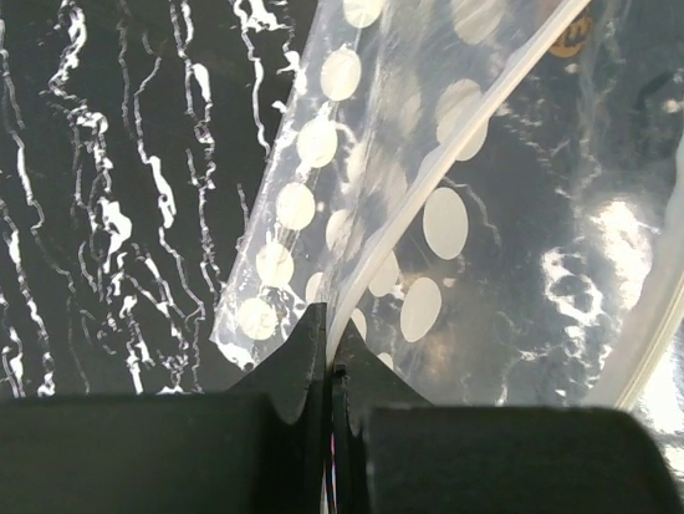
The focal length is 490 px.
<question>In terms of distance from the camera, does the spot at [14, 327] exceed the spot at [327, 54]?
(A) Yes
(B) No</question>
<answer>A</answer>
<question>What is the true 3D distance from the spot at [101, 270] to the spot at [443, 372]?
(A) 10.8 inches
(B) 19.6 inches</question>
<answer>A</answer>
<question>Estimate the real-world distance between the spot at [496, 133] and the spot at [233, 55].
(A) 6.9 inches
(B) 10.9 inches</question>
<answer>A</answer>
<question>Which object, the spot at [496, 133] or the spot at [64, 225], has more distance to the camera?
(A) the spot at [496, 133]
(B) the spot at [64, 225]</question>
<answer>B</answer>
<question>Estimate the camera's range to the spot at [101, 270].
(A) 42.5 inches
(B) 15.0 inches
(C) 30.1 inches
(D) 21.3 inches</question>
<answer>B</answer>
<question>Depth reading at the spot at [443, 372]?
(A) 5.2 inches
(B) 11.1 inches</question>
<answer>B</answer>
<question>camera to the spot at [233, 55] distance pls
(A) 22.8 inches
(B) 12.4 inches
(C) 3.7 inches
(D) 6.7 inches</question>
<answer>B</answer>
